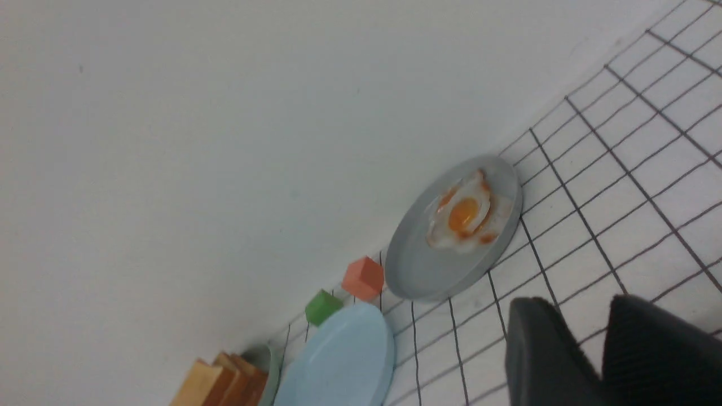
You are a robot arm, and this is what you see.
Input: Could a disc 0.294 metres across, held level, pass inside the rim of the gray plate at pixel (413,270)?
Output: No.
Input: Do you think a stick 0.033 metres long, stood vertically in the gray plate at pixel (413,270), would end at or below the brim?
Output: No.
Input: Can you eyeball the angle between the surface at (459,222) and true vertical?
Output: 75°.
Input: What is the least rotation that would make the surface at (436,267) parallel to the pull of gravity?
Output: 90°.
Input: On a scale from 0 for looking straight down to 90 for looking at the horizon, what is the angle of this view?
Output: 70°.
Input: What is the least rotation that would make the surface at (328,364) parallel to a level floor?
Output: 8°.
